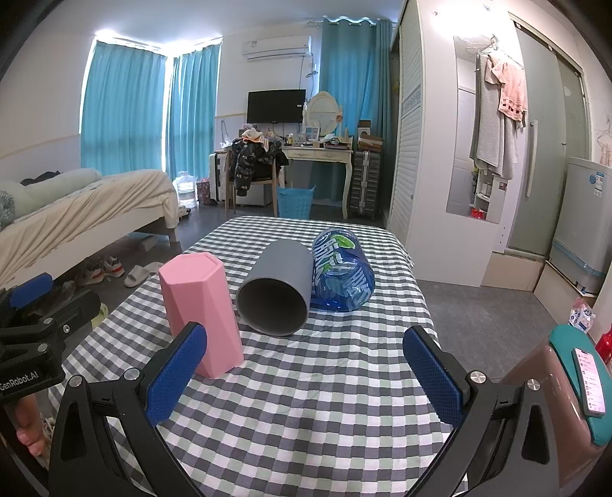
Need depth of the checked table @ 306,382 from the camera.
Its depth is about 7.1 inches.

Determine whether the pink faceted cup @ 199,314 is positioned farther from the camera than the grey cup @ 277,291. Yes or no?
No.

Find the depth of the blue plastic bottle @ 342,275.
Somewhere near 9.6 inches.

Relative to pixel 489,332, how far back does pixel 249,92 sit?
by 57.9 inches

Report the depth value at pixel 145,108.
It's about 89.5 inches away.

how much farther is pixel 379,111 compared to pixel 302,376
Roughly 78.5 inches farther from the camera.

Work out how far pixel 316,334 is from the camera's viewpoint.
It's 9.2 inches away.

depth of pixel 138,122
Somewhere near 88.9 inches.

